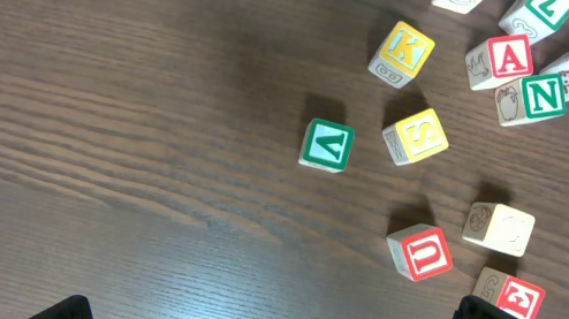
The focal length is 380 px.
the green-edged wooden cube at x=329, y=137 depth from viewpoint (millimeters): 257
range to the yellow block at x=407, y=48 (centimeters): 26
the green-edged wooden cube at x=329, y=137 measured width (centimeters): 3
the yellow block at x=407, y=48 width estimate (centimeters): 3
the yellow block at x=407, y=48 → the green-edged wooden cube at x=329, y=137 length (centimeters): 8
